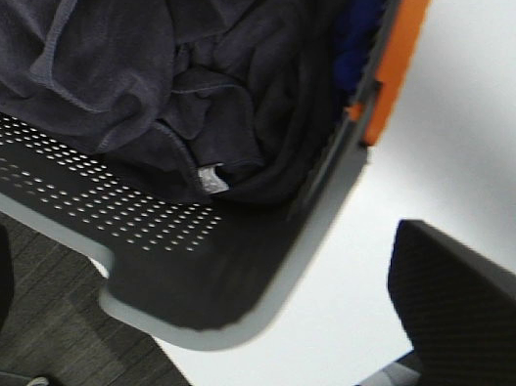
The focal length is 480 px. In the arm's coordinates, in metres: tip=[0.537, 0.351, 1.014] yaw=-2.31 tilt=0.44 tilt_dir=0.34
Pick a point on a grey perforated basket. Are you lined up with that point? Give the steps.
Grey perforated basket: at (201, 276)
Where the gripper would land: (320, 130)
Offset right in the picture ~ -0.048 m
Offset up in the picture ~ -0.072 m
Picture right, in the arm's axes = (cos(yaw), sin(yaw)) = (cos(-2.31), sin(-2.31)) = (-0.674, -0.739)
Picture up, in the arm's axes = (-sin(yaw), cos(yaw)) = (0.739, -0.674)
Move = offset right * picture right + offset up * picture up = -0.048 * (-0.674, -0.739) + (-0.072) * (0.739, -0.674) = (-0.021, 0.084) m
Goal = tip + move = (0.537, 0.351) + (-0.021, 0.084) = (0.516, 0.435) m
Length of the move = sqrt((-0.021)**2 + 0.084**2) = 0.087 m
Lined up (within 0.02 m)? 0.087 >= 0.02, so no
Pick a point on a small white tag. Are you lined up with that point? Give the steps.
Small white tag: at (212, 183)
Where the gripper would land: (320, 130)
Offset right in the picture ~ -0.073 m
Offset up in the picture ~ -0.043 m
Picture right, in the arm's axes = (cos(yaw), sin(yaw)) = (cos(-2.31), sin(-2.31)) = (-0.674, -0.739)
Picture up, in the arm's axes = (-sin(yaw), cos(yaw)) = (0.739, -0.674)
Move = offset right * picture right + offset up * picture up = -0.073 * (-0.674, -0.739) + (-0.043) * (0.739, -0.674) = (0.017, 0.083) m
Goal = tip + move = (0.537, 0.351) + (0.017, 0.083) = (0.554, 0.434) m
Length of the move = sqrt(0.017**2 + 0.083**2) = 0.085 m
Lined up (within 0.02 m)? 0.085 >= 0.02, so no
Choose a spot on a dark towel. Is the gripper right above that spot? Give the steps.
Dark towel: at (158, 41)
Where the gripper would land: (320, 130)
Offset right in the picture ~ -0.102 m
Offset up in the picture ~ 0.057 m
Picture right, in the arm's axes = (cos(yaw), sin(yaw)) = (cos(-2.31), sin(-2.31)) = (-0.674, -0.739)
Picture up, in the arm's axes = (-sin(yaw), cos(yaw)) = (0.739, -0.674)
Move = offset right * picture right + offset up * picture up = -0.102 * (-0.674, -0.739) + 0.057 * (0.739, -0.674) = (0.111, 0.037) m
Goal = tip + move = (0.537, 0.351) + (0.111, 0.037) = (0.648, 0.388) m
Length of the move = sqrt(0.111**2 + 0.037**2) = 0.117 m
Lined up (within 0.02 m)? 0.117 >= 0.02, so no
